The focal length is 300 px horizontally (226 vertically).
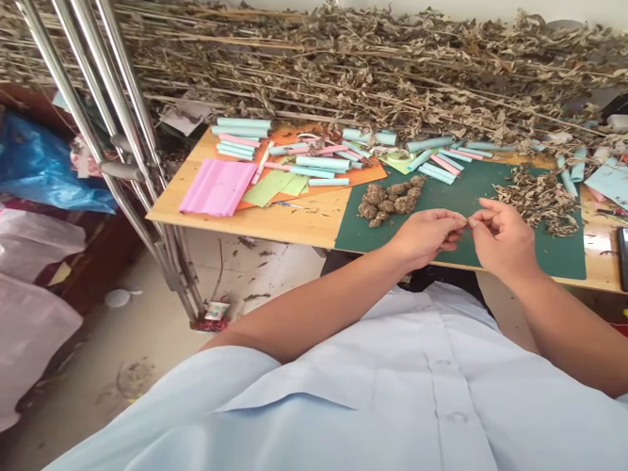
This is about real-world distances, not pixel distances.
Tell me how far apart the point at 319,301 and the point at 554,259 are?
424 millimetres

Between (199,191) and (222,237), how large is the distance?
2.663ft

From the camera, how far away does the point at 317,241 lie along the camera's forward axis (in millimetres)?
536

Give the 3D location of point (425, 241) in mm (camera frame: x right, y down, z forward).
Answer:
(147, 10, 377)

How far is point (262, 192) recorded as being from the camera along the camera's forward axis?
0.593m

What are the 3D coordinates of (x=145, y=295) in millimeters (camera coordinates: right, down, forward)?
(-618, 306, 1352)

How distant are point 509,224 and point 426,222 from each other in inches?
4.25

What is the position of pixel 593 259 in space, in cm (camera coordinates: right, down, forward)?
(49.9, 5.9, 43.5)

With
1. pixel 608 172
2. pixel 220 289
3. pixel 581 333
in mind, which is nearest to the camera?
pixel 581 333

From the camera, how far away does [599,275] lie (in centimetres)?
42.2

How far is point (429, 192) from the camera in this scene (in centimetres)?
53.6

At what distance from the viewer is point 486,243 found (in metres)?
0.359

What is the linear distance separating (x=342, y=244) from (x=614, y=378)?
0.426 metres

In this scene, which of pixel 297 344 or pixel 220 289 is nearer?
pixel 297 344

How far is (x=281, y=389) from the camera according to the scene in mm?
223

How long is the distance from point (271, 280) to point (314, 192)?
0.766 metres

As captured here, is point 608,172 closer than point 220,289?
Yes

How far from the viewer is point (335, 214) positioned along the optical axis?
0.551 m

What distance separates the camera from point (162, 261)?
0.983 meters

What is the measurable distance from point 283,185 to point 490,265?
1.349 feet

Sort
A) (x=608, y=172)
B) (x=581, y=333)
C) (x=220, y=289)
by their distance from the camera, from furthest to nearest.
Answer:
1. (x=220, y=289)
2. (x=608, y=172)
3. (x=581, y=333)

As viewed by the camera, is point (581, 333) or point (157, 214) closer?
point (581, 333)

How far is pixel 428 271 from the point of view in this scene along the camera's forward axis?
65.4 centimetres
